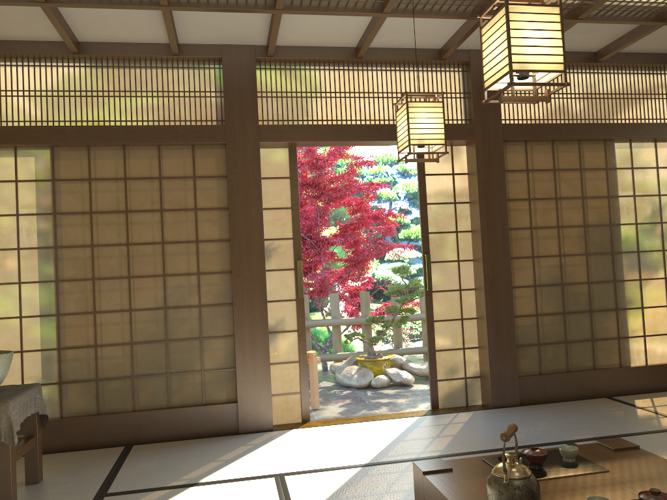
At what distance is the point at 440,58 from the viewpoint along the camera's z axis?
15.8 feet

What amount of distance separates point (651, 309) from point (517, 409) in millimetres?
1616

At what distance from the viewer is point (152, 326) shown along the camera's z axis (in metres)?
4.38

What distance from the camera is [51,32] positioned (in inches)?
162

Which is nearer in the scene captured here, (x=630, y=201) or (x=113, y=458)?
(x=113, y=458)

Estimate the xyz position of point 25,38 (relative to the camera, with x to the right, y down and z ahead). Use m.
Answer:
(-2.24, -1.54, 4.20)

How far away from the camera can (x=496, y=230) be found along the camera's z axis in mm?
4817

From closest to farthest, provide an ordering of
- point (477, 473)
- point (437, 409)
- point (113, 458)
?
point (477, 473) → point (113, 458) → point (437, 409)

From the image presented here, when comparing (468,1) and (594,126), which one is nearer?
(468,1)

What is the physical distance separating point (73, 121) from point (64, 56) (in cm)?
48

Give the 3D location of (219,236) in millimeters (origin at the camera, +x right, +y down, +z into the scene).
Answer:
(-890, -109, 4497)

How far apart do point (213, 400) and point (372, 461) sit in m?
1.45

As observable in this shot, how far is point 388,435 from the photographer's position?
4116mm

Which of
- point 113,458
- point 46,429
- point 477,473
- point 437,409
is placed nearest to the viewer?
point 477,473

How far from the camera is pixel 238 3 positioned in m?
3.71

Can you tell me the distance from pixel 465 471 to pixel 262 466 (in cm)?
163

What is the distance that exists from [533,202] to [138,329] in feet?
11.2

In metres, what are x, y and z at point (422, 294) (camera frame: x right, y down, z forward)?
(1.04, 0.52, 6.78)

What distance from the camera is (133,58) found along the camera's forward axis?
14.5ft

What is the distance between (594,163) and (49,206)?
4.51 meters

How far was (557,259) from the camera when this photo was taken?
16.4 ft

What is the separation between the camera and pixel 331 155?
22.7 ft
